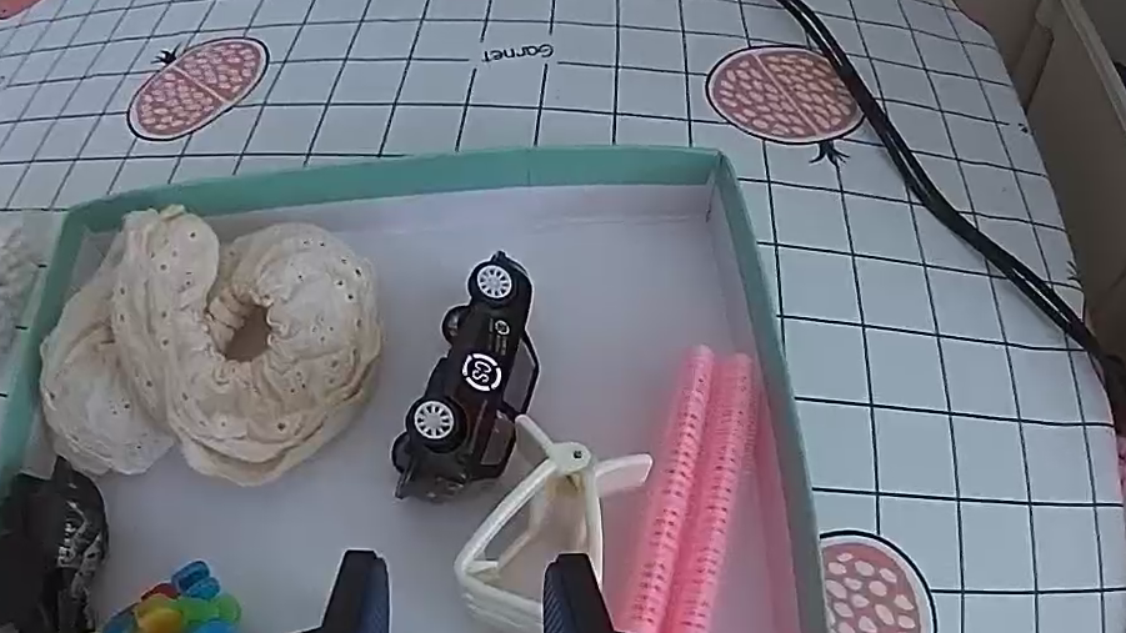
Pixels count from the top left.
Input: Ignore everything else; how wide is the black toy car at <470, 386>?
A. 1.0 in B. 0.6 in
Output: A. 1.0 in
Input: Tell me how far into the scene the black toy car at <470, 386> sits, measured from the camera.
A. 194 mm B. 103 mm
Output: A. 194 mm
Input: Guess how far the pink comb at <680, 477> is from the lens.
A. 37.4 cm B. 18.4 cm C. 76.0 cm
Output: B. 18.4 cm
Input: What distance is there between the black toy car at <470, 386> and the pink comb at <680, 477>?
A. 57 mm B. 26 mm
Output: A. 57 mm
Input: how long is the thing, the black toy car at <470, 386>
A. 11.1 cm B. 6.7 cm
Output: B. 6.7 cm
